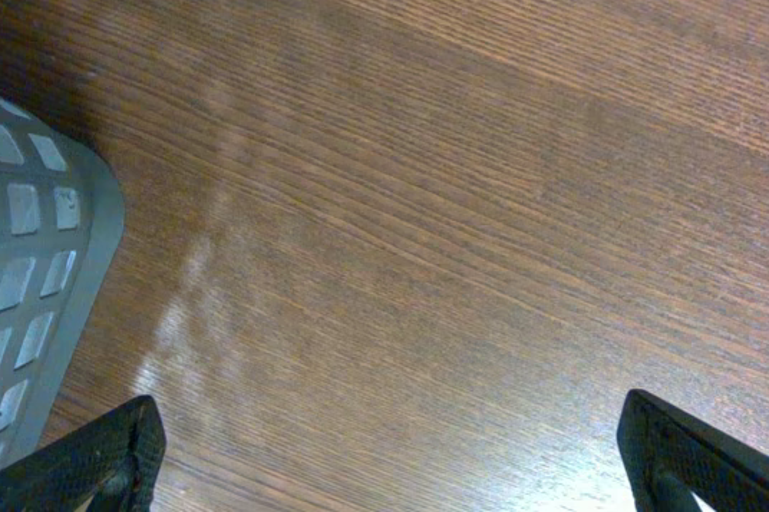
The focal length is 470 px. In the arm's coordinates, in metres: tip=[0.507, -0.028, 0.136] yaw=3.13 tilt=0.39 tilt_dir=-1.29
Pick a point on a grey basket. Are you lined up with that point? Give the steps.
Grey basket: at (27, 197)
Spot straight below the gripper: (425, 299)
Offset right in the picture ≈ -0.150 m
Offset up in the picture ≈ 0.047 m
Picture right, in the arm's axes = (cos(yaw), sin(yaw)) = (cos(3.13), sin(3.13)) = (-1.000, 0.012)
Picture up, in the arm's axes = (-sin(yaw), cos(yaw)) = (-0.012, -1.000)
Move = offset right × picture right + offset up × picture up = -0.150 × (-1.000, 0.012) + 0.047 × (-0.012, -1.000) = (0.149, -0.049) m
Target = tip + move = (0.507, -0.028) + (0.149, -0.049) = (0.656, -0.077) m
Distance to move = √(0.149² + (-0.049)²) = 0.157 m
Lined up (within 0.02 m)? 0.157 ≥ 0.02, so no
